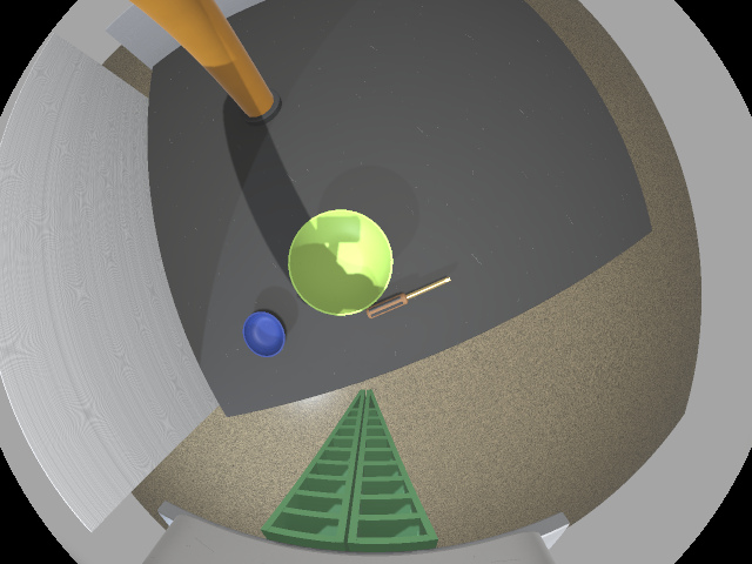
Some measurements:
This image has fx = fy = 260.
[request] Am I supposed to move up or down in my camera frame to point at the bowl at (340,262)?
[reply] up
[request] Am I supposed to move up or down in my camera frame to point at point (343,297)?
[reply] up
[request] Am I supposed to move up or down in my camera frame to point at point (371,154)?
[reply] up
[request] How far across, left or right, is the bowl at (263,334) from the jaws (cm)? No need to be exact.
[reply] left: 21
[request] how far forward must the claw go to be level with the screwdriver
I need it in cm. No need to be exact. Number only.
[reply] 29
[request] Are my fingertips within 30 cm of point (469,333)? (Y/N)
[reply] N
